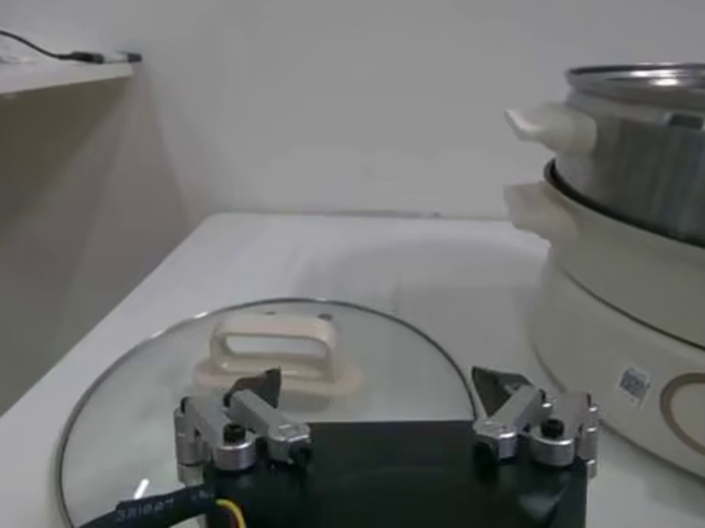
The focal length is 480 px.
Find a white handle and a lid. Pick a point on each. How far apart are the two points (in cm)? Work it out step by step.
White handle: pixel (555, 126), depth: about 29.5 cm
Lid: pixel (330, 344), depth: about 31.2 cm
Difference in the image plane: about 19.6 cm
Depth difference = 31.2 - 29.5 = 1.7 cm
Straight-line distance = sqrt(difference in the image plane^2 + depth difference^2) = sqrt(19.6^2 + 1.7^2) = 19.7 cm
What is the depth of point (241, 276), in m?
0.53
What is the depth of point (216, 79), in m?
0.65
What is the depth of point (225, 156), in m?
0.69
